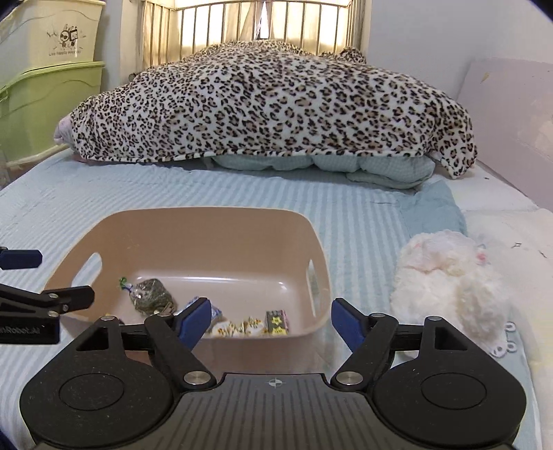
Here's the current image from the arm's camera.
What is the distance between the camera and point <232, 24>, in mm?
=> Roughly 1396 millimeters from the viewpoint.
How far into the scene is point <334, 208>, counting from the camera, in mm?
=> Maybe 572 millimeters.
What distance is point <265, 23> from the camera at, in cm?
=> Depth: 138.6 centimeters.
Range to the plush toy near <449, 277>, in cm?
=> About 26.6 centimeters.
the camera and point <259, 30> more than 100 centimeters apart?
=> yes
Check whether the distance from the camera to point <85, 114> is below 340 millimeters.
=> no
